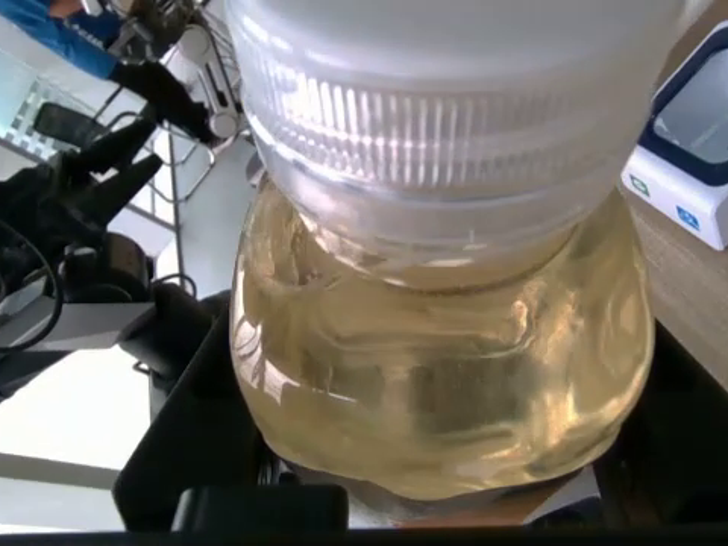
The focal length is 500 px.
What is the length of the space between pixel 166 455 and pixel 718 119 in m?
0.37

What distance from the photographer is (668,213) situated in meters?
0.34

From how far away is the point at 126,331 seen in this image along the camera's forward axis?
1.560 feet

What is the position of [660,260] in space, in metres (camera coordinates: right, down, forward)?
(0.220, -0.010, 0.359)

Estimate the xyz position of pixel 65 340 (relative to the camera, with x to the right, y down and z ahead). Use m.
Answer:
(-0.257, 0.058, 0.433)

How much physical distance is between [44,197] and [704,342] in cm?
51.3

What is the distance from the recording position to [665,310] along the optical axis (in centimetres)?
34.3

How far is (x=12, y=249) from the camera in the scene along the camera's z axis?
409 millimetres

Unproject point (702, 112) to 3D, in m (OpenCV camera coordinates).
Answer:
(0.225, -0.106, 0.320)

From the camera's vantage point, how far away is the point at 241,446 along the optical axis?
0.07m

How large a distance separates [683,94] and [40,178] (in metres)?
0.51

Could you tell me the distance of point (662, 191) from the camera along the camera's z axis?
330 millimetres

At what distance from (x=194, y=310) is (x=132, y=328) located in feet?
0.22

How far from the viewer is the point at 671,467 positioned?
0.222ft

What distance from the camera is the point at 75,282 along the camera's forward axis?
17.57 inches

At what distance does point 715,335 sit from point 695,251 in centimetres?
6.5

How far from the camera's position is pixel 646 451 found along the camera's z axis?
0.239 ft
